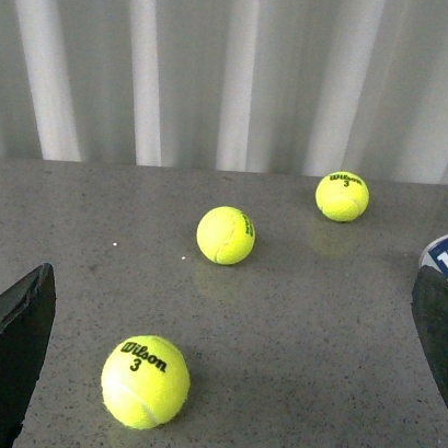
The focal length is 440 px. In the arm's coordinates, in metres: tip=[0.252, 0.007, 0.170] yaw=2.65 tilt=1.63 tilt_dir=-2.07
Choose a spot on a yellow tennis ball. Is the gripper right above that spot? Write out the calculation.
Yellow tennis ball: pixel (145, 379)
Where the gripper would land: below the image
Error right in the image ≈ -0.037 m
Error up in the image ≈ 0.146 m
Image right, in the arm's axes = (cos(yaw), sin(yaw)) = (cos(2.65), sin(2.65)) = (-0.882, 0.472)
Image up, in the arm's axes = (-sin(yaw), cos(yaw)) = (-0.472, -0.882)
Move = error right × image right + error up × image up = -0.037 × (-0.882, 0.472) + 0.146 × (-0.472, -0.882) = (-0.036, -0.146) m
New position = tip + move = (0.252, 0.007) + (-0.036, -0.146) = (0.216, -0.139) m
Distance to move = √((-0.036)² + (-0.146)²) = 0.150 m
Lined up (within 0.02 m)? 0.150 ≥ 0.02, so no
